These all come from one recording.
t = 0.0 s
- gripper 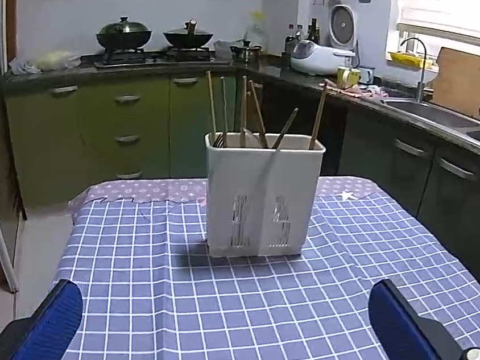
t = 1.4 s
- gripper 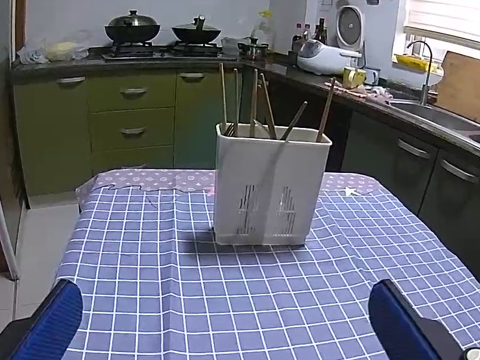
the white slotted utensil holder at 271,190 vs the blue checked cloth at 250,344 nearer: blue checked cloth
